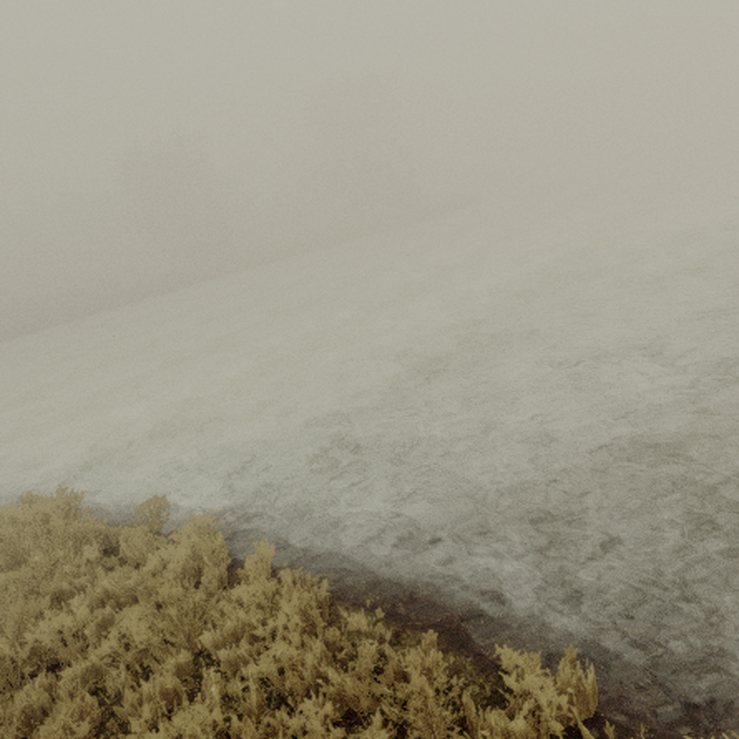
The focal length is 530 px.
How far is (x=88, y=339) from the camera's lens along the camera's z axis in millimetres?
31424

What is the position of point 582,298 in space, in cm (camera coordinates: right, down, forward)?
(522, -182, 1349)

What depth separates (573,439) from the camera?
740 centimetres

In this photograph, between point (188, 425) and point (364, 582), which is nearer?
point (364, 582)

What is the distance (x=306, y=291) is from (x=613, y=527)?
2375cm

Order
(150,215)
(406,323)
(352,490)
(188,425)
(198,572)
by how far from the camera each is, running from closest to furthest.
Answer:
(198,572), (352,490), (188,425), (406,323), (150,215)

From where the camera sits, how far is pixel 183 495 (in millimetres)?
8511

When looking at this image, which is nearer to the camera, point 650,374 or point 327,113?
point 650,374

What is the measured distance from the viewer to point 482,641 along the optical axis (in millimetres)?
4653

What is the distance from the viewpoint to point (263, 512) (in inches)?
294

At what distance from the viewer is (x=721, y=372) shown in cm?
818

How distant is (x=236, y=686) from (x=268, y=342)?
570 inches

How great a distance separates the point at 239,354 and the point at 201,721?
14.7 m

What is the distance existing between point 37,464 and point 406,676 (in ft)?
35.5

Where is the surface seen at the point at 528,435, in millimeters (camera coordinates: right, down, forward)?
(2215, 905, 7749)

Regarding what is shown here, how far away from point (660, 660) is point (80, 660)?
4.96m

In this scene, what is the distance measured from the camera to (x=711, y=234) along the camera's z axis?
16325 mm

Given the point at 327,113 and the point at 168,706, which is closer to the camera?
the point at 168,706

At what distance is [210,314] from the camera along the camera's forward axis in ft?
95.3

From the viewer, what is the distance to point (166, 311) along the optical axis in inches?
1348

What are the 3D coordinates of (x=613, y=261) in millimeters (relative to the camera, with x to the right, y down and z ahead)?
(7245, -3289, 16280)

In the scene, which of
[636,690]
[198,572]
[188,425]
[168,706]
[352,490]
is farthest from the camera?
[188,425]
